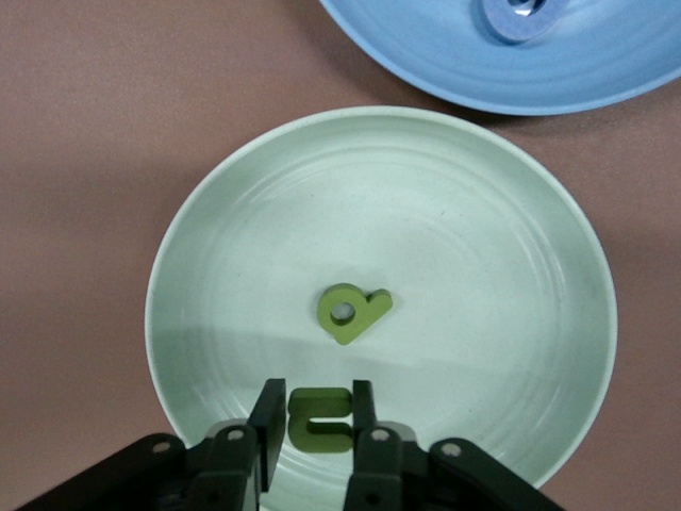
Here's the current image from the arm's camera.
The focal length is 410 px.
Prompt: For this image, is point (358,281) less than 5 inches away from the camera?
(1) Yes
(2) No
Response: 2

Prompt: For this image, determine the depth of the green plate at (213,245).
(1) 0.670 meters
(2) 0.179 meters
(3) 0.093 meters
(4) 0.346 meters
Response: 2

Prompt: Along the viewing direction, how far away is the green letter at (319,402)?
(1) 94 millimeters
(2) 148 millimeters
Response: 2

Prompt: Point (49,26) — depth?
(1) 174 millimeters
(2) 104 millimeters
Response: 1

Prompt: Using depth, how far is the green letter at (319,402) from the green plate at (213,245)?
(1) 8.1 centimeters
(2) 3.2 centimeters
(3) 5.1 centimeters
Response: 1

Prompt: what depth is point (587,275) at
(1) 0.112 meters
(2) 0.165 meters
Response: 2

